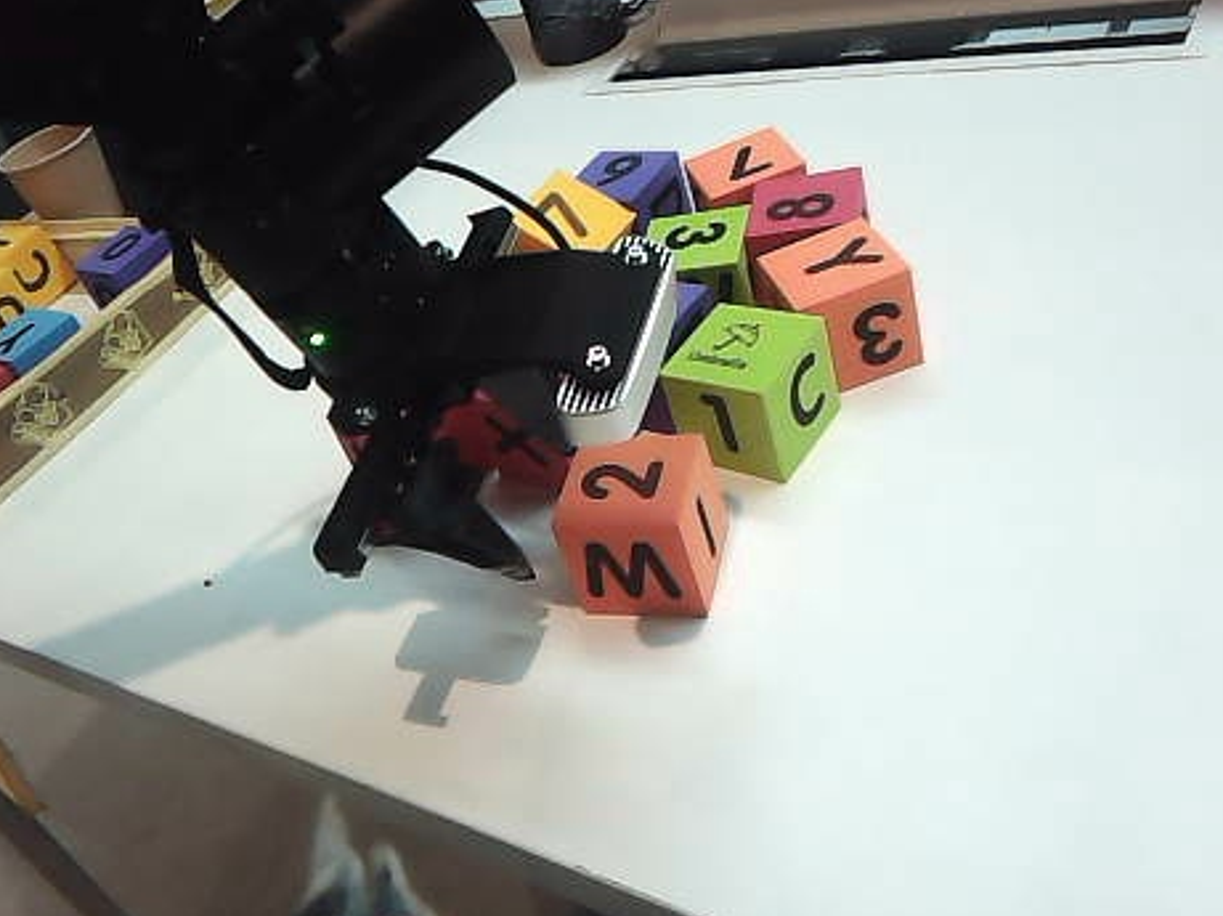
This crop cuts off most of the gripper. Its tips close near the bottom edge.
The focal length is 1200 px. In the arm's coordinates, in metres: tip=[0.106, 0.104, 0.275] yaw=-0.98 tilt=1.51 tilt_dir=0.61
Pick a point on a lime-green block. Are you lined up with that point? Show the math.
Lime-green block: at (754, 386)
Spot straight below the gripper: below the picture
Gap right in the picture ~ 0.047 m
Gap up in the picture ~ 0.343 m
Picture right, in the arm's axes = (cos(yaw), sin(yaw)) = (cos(-0.98), sin(-0.98)) = (0.557, -0.830)
Picture up, in the arm's axes = (-sin(yaw), cos(yaw)) = (0.830, 0.557)
Move = gap right * picture right + gap up * picture up = 0.047 * (0.557, -0.830) + 0.343 * (0.830, 0.557) = (0.311, 0.152) m
Target = tip + move = (0.106, 0.104) + (0.311, 0.152) = (0.417, 0.256) m
Length of the move = sqrt(0.311**2 + 0.152**2) = 0.346 m
Lined up (within 0.02 m)? 0.346 >= 0.02, so no
